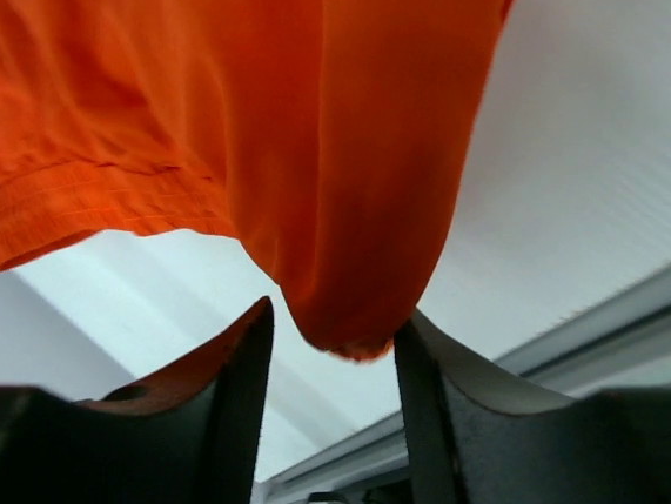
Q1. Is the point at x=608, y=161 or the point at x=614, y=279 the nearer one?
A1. The point at x=608, y=161

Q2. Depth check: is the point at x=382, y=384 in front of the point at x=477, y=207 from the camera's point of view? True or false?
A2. False

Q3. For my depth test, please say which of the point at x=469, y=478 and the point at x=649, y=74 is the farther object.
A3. The point at x=649, y=74

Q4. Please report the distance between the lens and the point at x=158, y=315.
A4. 424 mm

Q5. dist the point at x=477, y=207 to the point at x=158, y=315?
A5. 339 mm

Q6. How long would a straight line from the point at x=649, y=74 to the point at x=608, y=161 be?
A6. 27 mm

